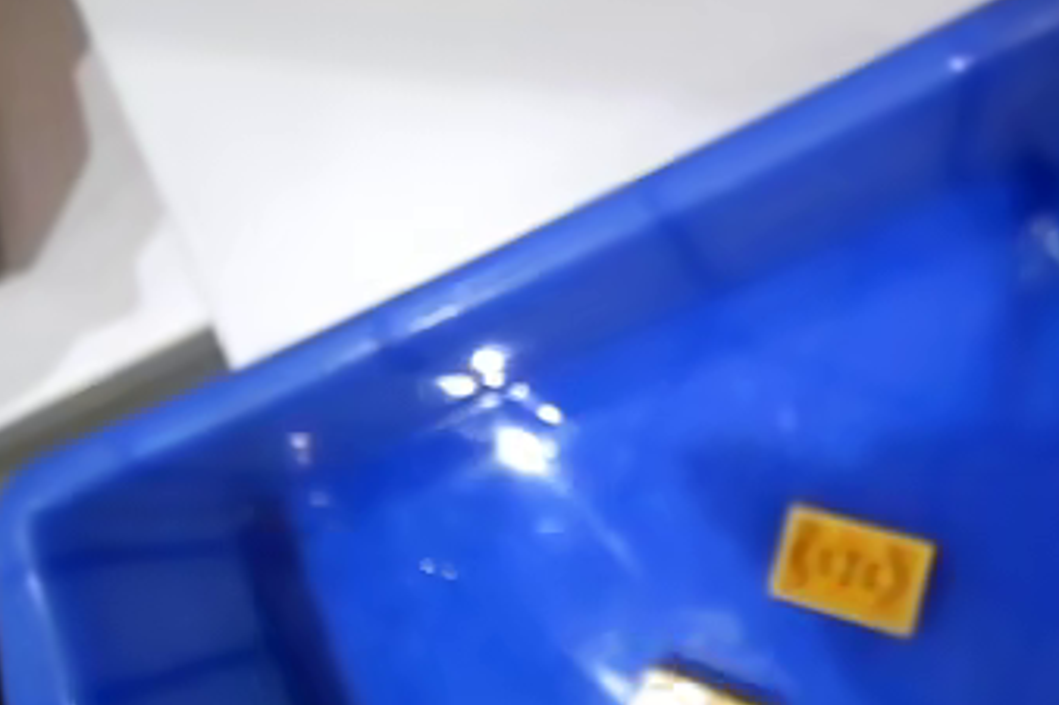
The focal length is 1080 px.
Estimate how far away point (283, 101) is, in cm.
24.5
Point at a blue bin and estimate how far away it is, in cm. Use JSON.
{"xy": [1044, 299], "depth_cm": 20.6}
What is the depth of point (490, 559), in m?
0.229
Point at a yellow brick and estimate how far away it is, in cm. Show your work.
Location: (850, 568)
Endpoints: (777, 548), (924, 591)
Apparent size = √((924 − 777)² + (591 − 548)²) = 153 px
Real size ≈ 2.8 cm
Depth = focal length × real size ÷ apparent size = 1080 × 2.8 ÷ 153 = 19.8 cm
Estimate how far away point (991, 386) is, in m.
0.207
